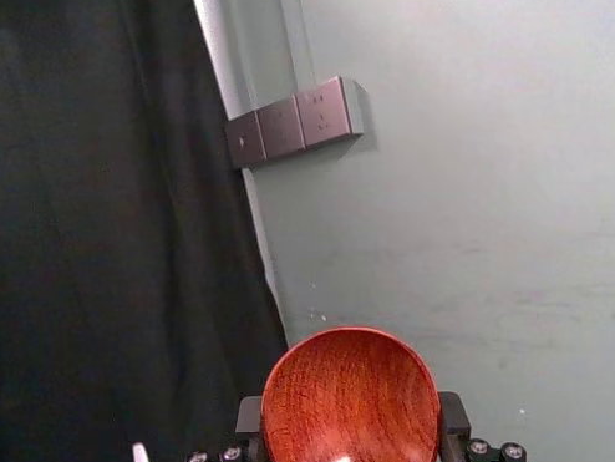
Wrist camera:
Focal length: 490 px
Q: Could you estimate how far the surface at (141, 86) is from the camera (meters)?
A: 0.824 m
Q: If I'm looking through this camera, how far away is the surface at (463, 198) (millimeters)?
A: 677 mm
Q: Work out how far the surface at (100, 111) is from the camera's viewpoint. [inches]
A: 31.0 in
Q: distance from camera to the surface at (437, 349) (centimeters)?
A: 74.4 cm
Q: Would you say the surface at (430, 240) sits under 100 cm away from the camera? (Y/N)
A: Y
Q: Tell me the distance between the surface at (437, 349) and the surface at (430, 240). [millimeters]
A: 169 mm
